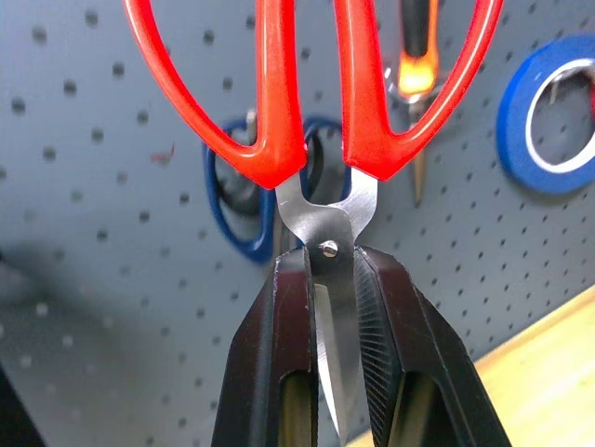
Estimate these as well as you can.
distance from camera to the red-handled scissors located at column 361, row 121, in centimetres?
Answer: roughly 9.0 centimetres
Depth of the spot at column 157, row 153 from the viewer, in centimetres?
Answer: roughly 20.8 centimetres
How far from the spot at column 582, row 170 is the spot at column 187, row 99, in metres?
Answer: roughly 0.338 metres
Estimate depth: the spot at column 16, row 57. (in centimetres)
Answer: roughly 17.5 centimetres
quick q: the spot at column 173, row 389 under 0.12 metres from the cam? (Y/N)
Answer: N
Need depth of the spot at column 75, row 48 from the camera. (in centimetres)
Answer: roughly 18.1 centimetres
